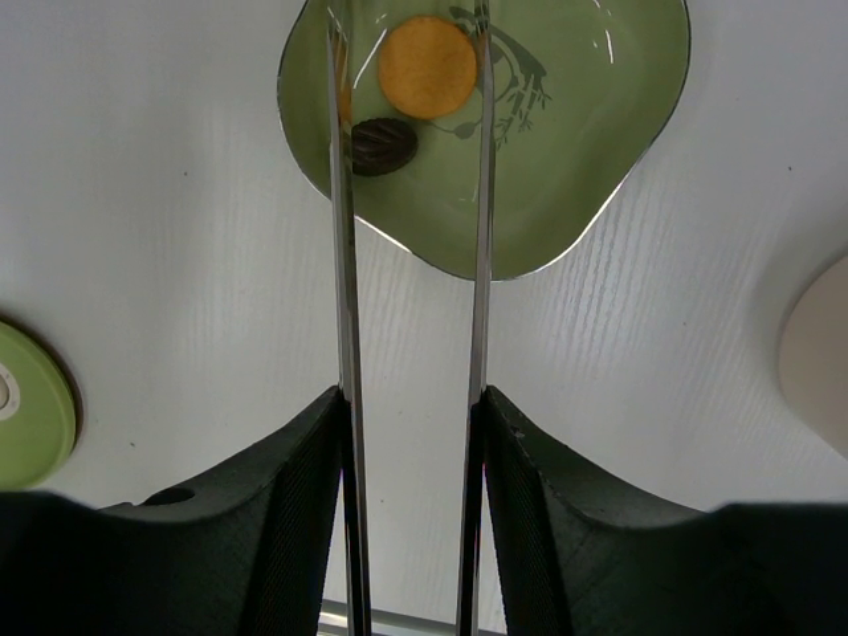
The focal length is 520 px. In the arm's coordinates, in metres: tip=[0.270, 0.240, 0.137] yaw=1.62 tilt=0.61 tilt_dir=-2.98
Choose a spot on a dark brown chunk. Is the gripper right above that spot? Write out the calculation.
Dark brown chunk: at (383, 146)
Where the gripper would land: (434, 298)
Error right in the image: about -0.022 m
Error up in the image: about 0.073 m
Image right, in the arm's axes = (cos(yaw), sin(yaw)) = (cos(1.62), sin(1.62)) = (-0.049, 0.999)
Image up, in the arm's axes = (-sin(yaw), cos(yaw)) = (-0.999, -0.049)
Move = error right * image right + error up * image up = -0.022 * (-0.049, 0.999) + 0.073 * (-0.999, -0.049) = (-0.072, -0.026) m
New position = tip + move = (0.270, 0.240) + (-0.072, -0.026) = (0.198, 0.214) m
Distance to move = sqrt((-0.072)^2 + (-0.026)^2) = 0.077 m
Lined up (within 0.02 m)? 0.077 >= 0.02, so no
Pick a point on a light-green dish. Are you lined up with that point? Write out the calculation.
Light-green dish: at (570, 146)
Where the gripper would land: (434, 298)
Error right in the image: about 0.062 m
Error up in the image: about 0.074 m
Image right, in the arm's axes = (cos(yaw), sin(yaw)) = (cos(1.62), sin(1.62)) = (-0.049, 0.999)
Image up, in the arm's axes = (-sin(yaw), cos(yaw)) = (-0.999, -0.049)
Move = error right * image right + error up * image up = 0.062 * (-0.049, 0.999) + 0.074 * (-0.999, -0.049) = (-0.077, 0.058) m
New position = tip + move = (0.270, 0.240) + (-0.077, 0.058) = (0.193, 0.298) m
Distance to move = sqrt((-0.077)^2 + 0.058^2) = 0.096 m
Lined up (within 0.02 m)? 0.096 >= 0.02, so no
